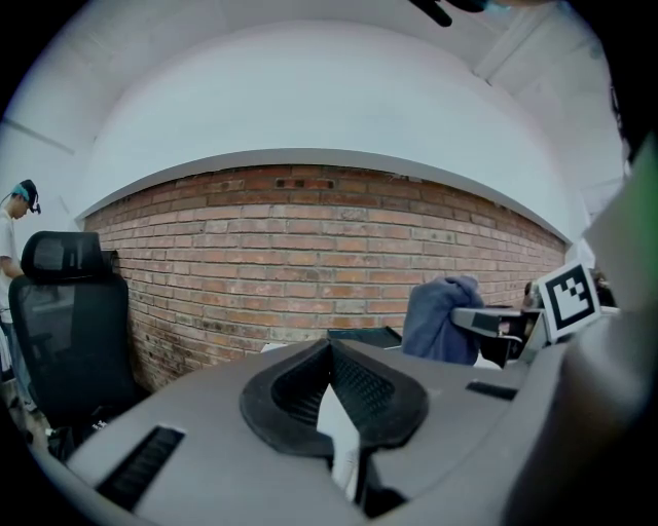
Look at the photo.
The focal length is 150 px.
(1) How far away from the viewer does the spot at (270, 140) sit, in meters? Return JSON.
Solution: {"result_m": 0.412}
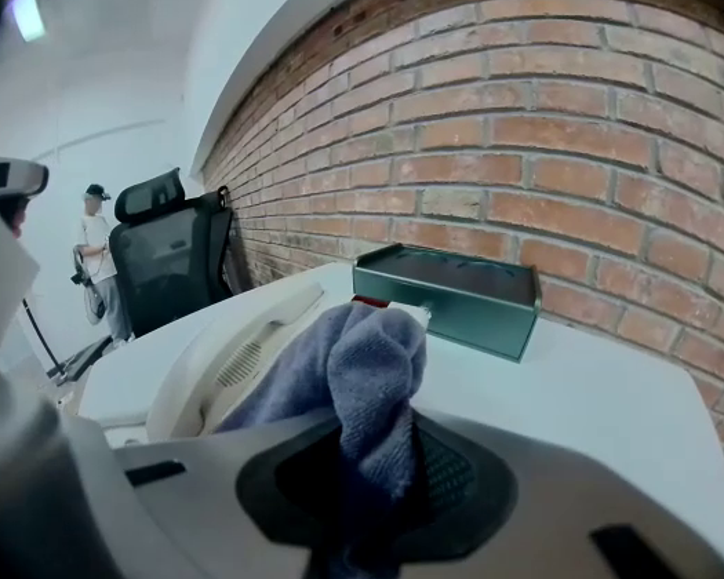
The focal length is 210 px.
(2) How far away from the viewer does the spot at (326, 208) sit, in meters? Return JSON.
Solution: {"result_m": 0.568}
